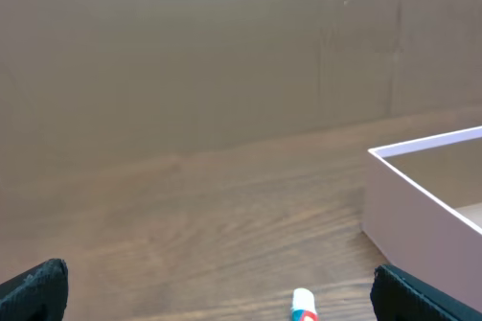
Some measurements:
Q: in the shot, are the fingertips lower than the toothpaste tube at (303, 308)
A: No.
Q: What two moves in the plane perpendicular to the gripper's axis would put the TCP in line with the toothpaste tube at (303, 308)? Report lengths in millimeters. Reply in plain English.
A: To line the gripper up with the toothpaste tube at (303, 308) in its own frame, it should move 68 millimeters to the right and 148 millimeters down.
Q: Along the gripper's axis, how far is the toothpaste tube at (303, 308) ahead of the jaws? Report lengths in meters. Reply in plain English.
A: In the gripper's forward direction, the gap from the tips to the toothpaste tube at (303, 308) measures 0.108 meters.
